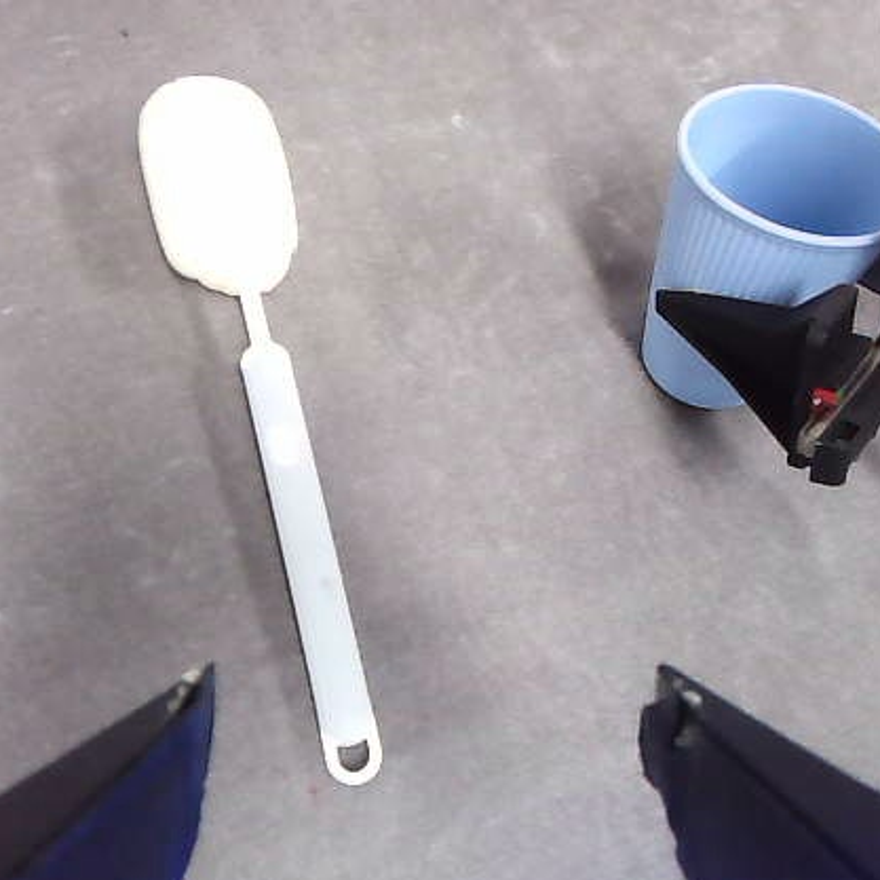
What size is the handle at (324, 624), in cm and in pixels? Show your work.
Physical size ≈ 17.1 cm
Edges: (264, 339), (359, 784)
Apparent size = √((359 - 264)² + (784 - 339)²) = 455 px
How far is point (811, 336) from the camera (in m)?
0.313
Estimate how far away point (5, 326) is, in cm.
37.1
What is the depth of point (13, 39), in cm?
43.1
